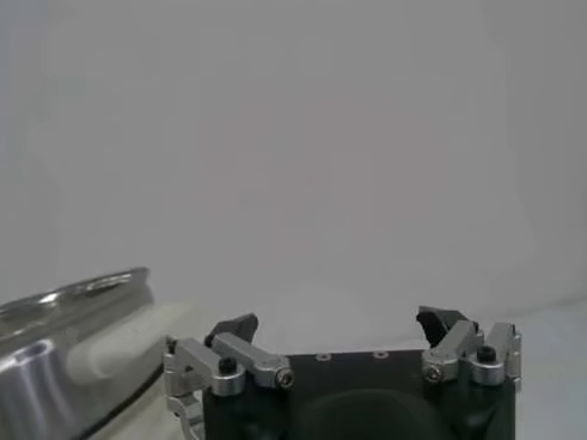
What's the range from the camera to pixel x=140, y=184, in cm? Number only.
61.3
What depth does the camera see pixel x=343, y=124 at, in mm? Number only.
538
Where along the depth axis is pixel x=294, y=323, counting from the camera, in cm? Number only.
59.7
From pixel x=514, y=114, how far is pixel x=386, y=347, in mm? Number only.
367
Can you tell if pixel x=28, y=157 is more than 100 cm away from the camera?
no
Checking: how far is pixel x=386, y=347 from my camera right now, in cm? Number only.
57.5
